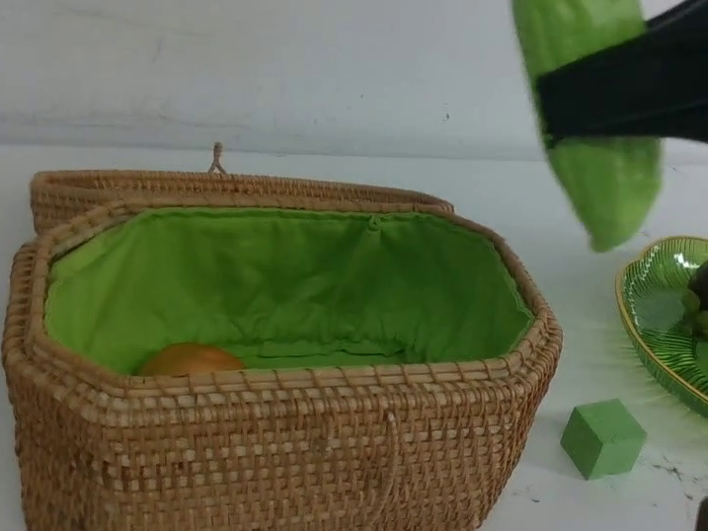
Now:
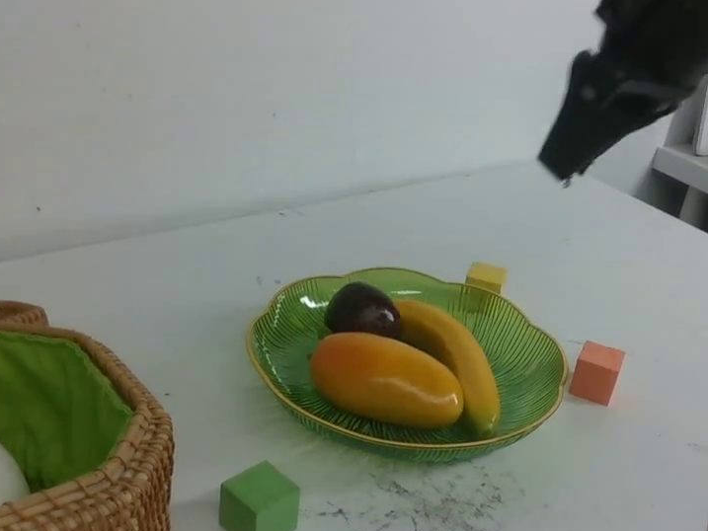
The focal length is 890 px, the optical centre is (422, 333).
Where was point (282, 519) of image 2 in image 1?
[623, 458]
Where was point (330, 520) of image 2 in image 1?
[663, 475]
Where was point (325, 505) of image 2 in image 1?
[661, 459]
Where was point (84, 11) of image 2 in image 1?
out of view
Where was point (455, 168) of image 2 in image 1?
out of view
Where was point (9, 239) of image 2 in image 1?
[415, 139]
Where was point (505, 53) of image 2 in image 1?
out of view
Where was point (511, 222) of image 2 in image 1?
out of view
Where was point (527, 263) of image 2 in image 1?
out of view
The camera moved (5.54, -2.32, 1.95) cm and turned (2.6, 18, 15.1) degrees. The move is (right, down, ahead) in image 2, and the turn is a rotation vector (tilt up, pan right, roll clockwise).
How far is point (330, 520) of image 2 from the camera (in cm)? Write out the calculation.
Match in image 1: (663, 475)
Lens distortion: small
Without the rotation = (663, 475) rotated by (-2.6, -18, -15.1) degrees = (414, 481)
Shift in x = 414 - 330 = 84 px
Pixels from centre = 414 - 422 = -8 px
Depth = (focal length * move right - pixels from centre * move ahead) / shift = (890 * 5.54 - (-8) * 1.95) / 84 = (4930.6 - (-15.6)) / 84 = 4946.2 / 84 = 58.9 cm
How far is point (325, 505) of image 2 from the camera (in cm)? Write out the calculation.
Match in image 1: (661, 459)
Lens distortion: small
Without the rotation = (661, 459) rotated by (-2.6, -18, -15.1) degrees = (408, 466)
Shift in x = 408 - 325 = 83 px
Pixels from centre = 408 - 422 = -14 px
Depth = (focal length * move right - pixels from centre * move ahead) / shift = (890 * 5.54 - (-14) * 1.95) / 83 = (4930.6 - (-27.3)) / 83 = 4957.9 / 83 = 59.7 cm
